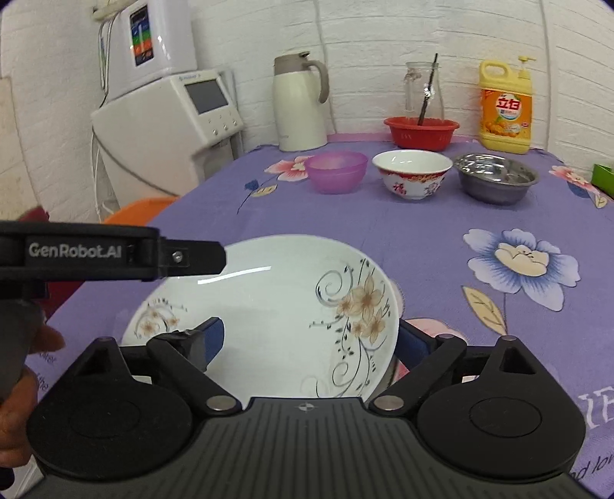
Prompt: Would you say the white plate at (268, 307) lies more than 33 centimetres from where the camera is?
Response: Nope.

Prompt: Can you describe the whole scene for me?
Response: A black gripper is in front of a table covered with a purple floral cloth, close to a white dish decorated with flowers. Farther back are several bowls, a cream jug, a glass container in a red bowl and a yellow bottle. A white brick wall and some white equipment can be seen behind them.

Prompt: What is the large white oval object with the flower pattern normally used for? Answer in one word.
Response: Serving

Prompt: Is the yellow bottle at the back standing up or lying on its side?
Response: The yellow bottle is standing upright.

